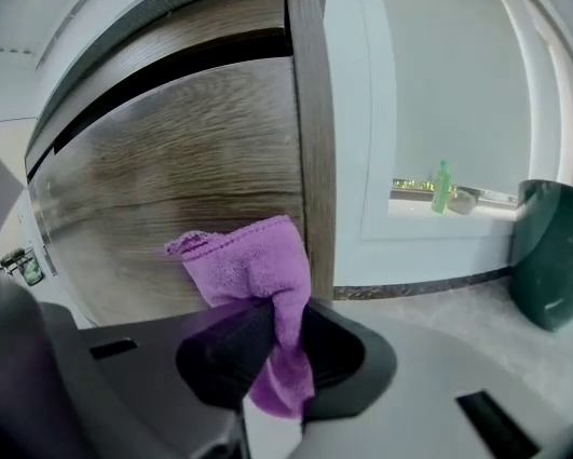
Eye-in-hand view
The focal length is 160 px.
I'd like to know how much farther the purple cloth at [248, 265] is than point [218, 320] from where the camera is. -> Approximately 33 mm.
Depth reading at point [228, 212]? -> Approximately 93 mm.
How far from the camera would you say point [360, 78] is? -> Approximately 385 mm.
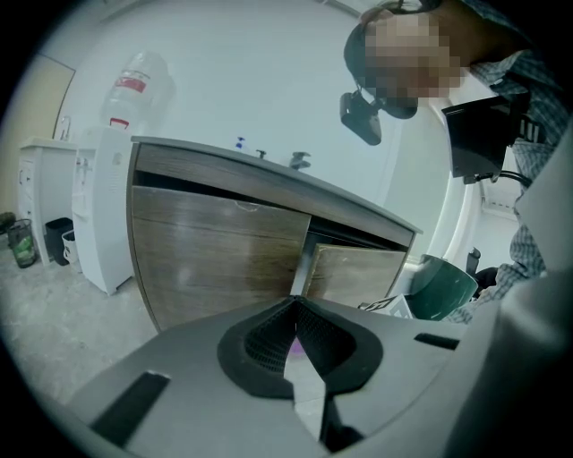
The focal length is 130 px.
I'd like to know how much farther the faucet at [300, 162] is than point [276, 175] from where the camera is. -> Approximately 310 mm.
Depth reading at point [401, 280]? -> Approximately 1242 mm.
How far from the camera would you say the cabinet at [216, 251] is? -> Approximately 245 mm.
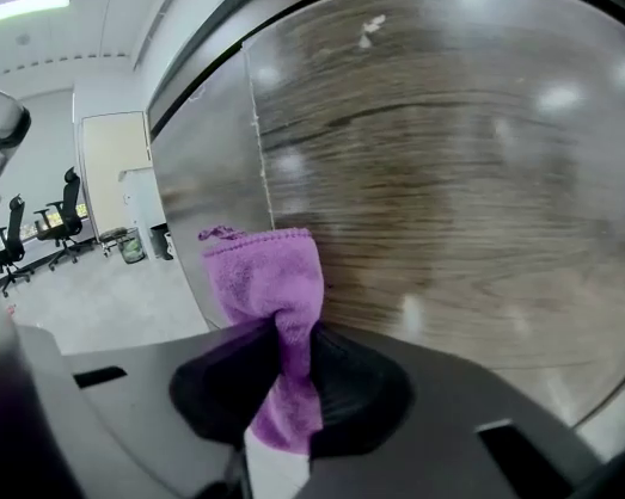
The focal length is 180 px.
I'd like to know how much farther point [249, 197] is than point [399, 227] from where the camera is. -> Approximately 95 mm.
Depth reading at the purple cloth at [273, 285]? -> Approximately 95 mm.
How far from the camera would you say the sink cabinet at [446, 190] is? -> Approximately 65 mm.
